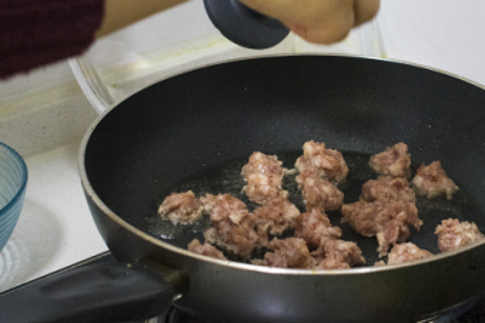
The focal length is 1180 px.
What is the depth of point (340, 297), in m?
0.577
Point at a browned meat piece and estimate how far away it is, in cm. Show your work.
Location: (383, 220)
Edges: (343, 216), (421, 225)
Size in pixels = sqrt((421 - 343)**2 + (225 - 216)**2) = 79 px
True size ~ 4.9 cm
Distance = focal length * true size / size in pixels = 1180 * 4.9 / 79 = 73.2 cm
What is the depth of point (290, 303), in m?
0.580
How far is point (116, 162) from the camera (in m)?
0.775
